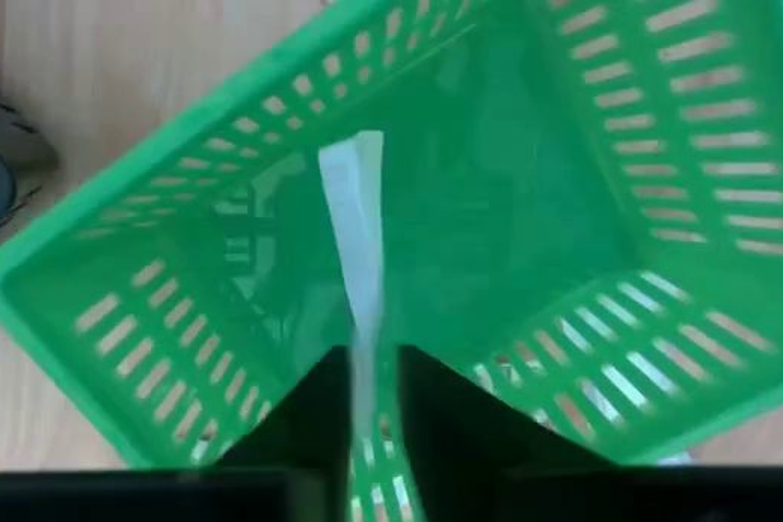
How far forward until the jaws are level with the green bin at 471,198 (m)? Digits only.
0.042

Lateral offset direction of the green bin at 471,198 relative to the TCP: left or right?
right

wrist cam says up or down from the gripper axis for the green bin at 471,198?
up

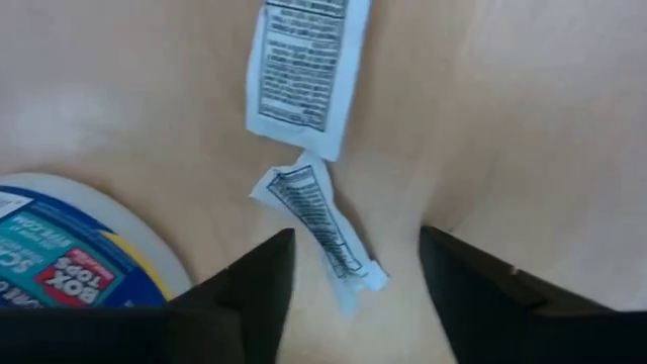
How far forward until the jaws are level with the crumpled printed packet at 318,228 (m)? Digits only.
0.005

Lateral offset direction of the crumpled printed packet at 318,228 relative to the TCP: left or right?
left

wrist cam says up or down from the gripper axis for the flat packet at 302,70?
up

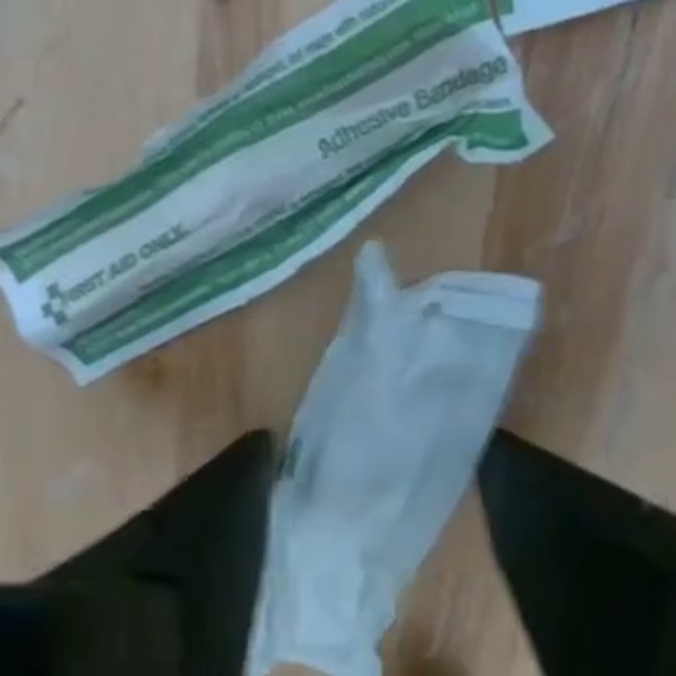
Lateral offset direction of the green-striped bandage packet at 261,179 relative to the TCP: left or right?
left

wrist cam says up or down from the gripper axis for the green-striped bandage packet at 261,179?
up

